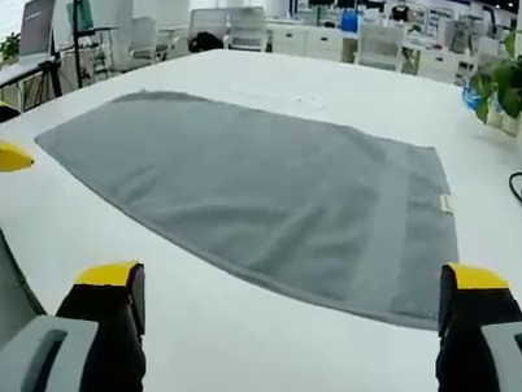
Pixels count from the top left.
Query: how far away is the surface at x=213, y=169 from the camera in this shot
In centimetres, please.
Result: 36.5 centimetres.
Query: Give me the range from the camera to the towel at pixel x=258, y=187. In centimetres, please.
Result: About 33.5 centimetres.
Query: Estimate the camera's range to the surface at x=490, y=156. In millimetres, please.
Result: Depth: 388 millimetres.
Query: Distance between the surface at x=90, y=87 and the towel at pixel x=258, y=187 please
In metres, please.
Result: My estimate is 0.768 metres.
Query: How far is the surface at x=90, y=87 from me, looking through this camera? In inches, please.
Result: Its depth is about 28.8 inches.
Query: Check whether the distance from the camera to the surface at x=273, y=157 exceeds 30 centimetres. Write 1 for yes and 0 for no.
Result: 1
